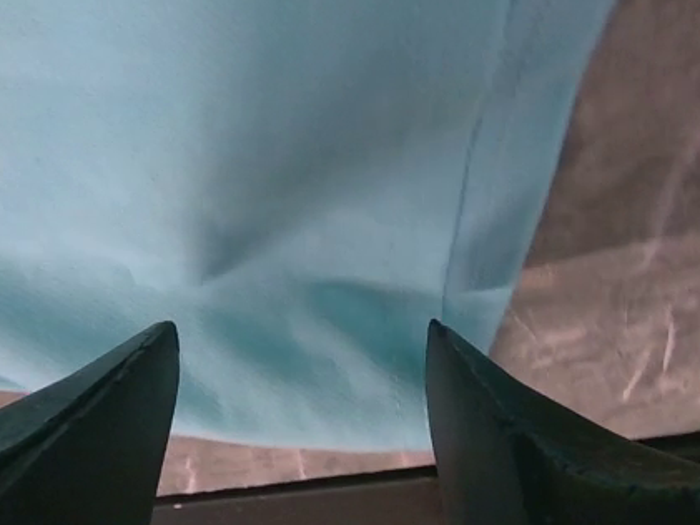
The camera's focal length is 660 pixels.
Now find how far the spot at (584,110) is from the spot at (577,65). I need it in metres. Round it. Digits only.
0.01

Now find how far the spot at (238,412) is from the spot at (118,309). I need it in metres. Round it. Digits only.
0.05

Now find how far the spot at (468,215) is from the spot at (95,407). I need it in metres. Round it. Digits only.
0.09

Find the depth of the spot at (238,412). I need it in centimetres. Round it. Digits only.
20

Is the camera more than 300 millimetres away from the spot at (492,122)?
No

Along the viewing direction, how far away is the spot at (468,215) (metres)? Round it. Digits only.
0.14

